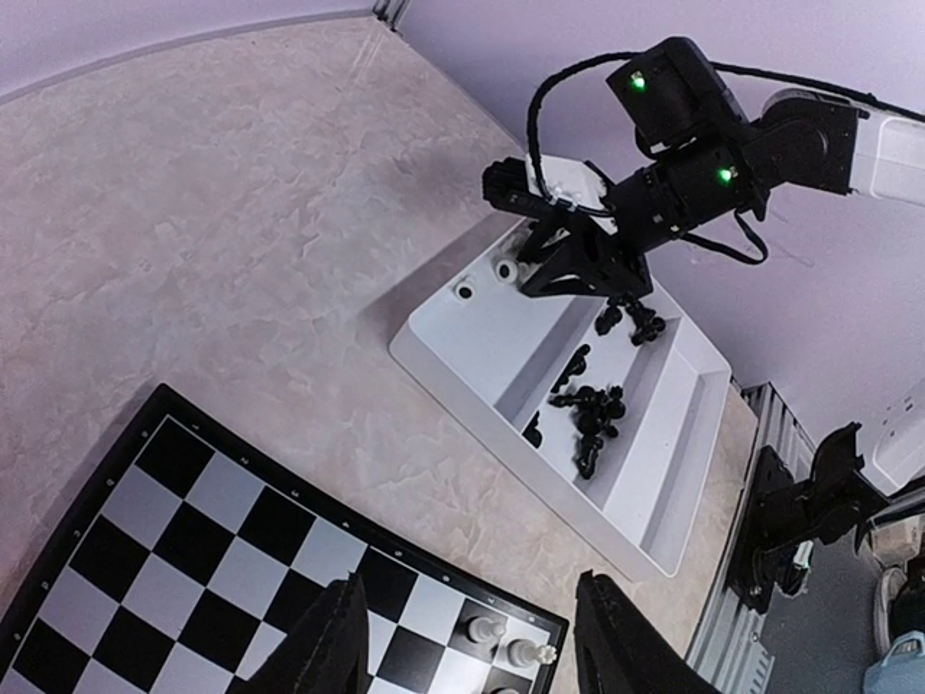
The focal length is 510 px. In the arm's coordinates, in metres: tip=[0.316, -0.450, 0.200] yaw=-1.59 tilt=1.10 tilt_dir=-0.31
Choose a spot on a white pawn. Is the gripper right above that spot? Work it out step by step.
White pawn: pixel (525, 651)
Going straight down, the gripper lands at: (297, 617)
Gap right in the image ≈ 0.128 m
Gap up in the image ≈ -0.017 m
Image right, in the arm's axes = (cos(yaw), sin(yaw)) = (cos(-1.59), sin(-1.59)) = (-0.019, -1.000)
Image up, in the arm's axes = (-sin(yaw), cos(yaw)) = (1.000, -0.019)
Move = gap right × image right + gap up × image up = 0.128 × (-0.019, -1.000) + (-0.017) × (1.000, -0.019) = (-0.019, -0.128) m
Target = tip + move = (0.316, -0.450) + (-0.019, -0.128) = (0.297, -0.578) m
Distance to move = √((-0.019)² + (-0.128)²) = 0.129 m
Lined up (within 0.02 m)? 0.129 ≥ 0.02, so no
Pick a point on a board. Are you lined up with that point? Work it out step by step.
Board: pixel (191, 553)
Going straight down, the gripper lands at: (297, 617)
Gap right in the image ≈ -0.058 m
Gap up in the image ≈ 0.024 m
Image right, in the arm's axes = (cos(yaw), sin(yaw)) = (cos(-1.59), sin(-1.59)) = (-0.019, -1.000)
Image up, in the arm's axes = (-sin(yaw), cos(yaw)) = (1.000, -0.019)
Move = gap right × image right + gap up × image up = -0.058 × (-0.019, -1.000) + 0.024 × (1.000, -0.019) = (0.025, 0.058) m
Target = tip + move = (0.316, -0.450) + (0.025, 0.058) = (0.341, -0.392) m
Distance to move = √(0.025² + 0.058²) = 0.063 m
Lined up (within 0.02 m)? 0.063 ≥ 0.02, so no
